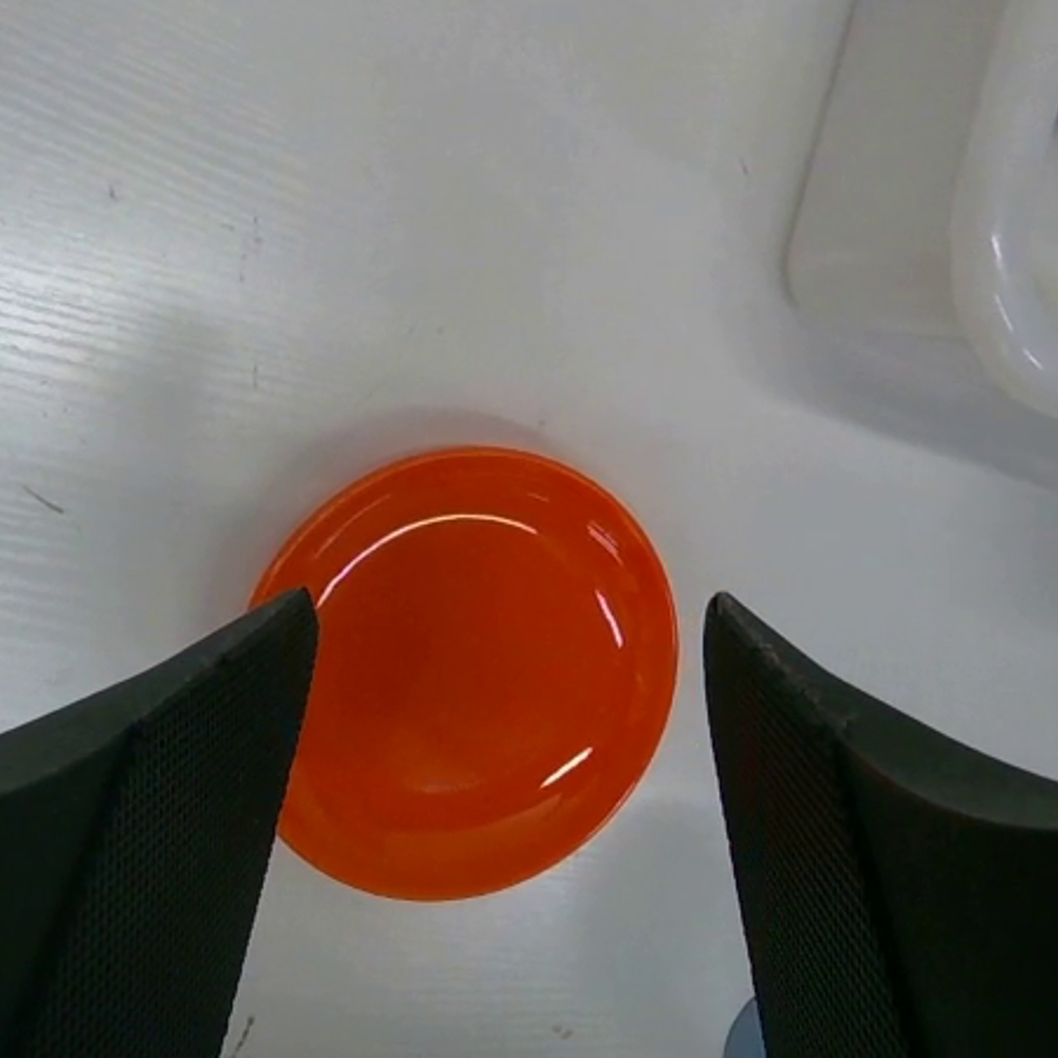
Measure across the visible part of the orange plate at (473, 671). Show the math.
True size ≈ 15.1 cm
Edge pixels: (442, 449), (500, 889)
Apparent size = sqrt((500 - 442)^2 + (889 - 449)^2) = 444 px
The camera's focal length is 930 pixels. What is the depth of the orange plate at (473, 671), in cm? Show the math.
Distance from the camera = focal length * true size / apparent size = 930 * 15.1 / 444 = 31.6 cm
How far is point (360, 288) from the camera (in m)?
0.285
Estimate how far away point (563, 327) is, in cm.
31.2
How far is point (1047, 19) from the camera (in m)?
0.220
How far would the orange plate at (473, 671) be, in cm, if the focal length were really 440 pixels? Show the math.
Distance from the camera = focal length * true size / apparent size = 440 * 15.1 / 444 = 15.0 cm
